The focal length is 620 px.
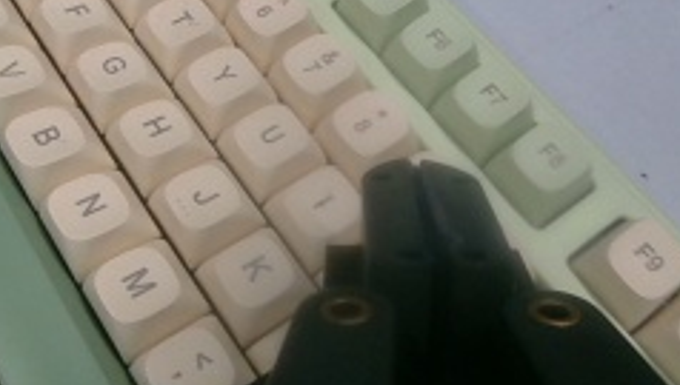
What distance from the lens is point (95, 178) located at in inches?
4.85

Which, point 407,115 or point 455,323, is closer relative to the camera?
point 455,323

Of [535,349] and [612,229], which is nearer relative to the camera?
[535,349]

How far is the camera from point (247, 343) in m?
0.11

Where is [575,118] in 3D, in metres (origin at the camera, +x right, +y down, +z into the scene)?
(0.073, -0.023, 0.190)

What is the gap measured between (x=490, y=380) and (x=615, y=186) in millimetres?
78

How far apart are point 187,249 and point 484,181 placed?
0.212 feet

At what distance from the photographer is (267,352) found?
0.11m

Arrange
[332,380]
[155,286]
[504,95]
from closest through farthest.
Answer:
[332,380]
[155,286]
[504,95]

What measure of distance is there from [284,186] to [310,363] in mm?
67

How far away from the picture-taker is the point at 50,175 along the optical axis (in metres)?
0.12

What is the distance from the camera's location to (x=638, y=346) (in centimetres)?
12.1

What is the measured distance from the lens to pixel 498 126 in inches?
5.28

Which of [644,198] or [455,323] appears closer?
[455,323]

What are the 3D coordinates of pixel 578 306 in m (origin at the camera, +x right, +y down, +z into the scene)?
(0.029, 0.014, 0.073)

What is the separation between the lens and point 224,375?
0.11 metres

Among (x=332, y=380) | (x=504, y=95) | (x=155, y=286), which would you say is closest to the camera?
(x=332, y=380)

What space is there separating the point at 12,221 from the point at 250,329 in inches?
1.92

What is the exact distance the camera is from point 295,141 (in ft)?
0.43

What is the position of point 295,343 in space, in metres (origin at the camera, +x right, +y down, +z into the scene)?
(-0.005, 0.017, 0.068)

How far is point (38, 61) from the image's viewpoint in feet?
0.45
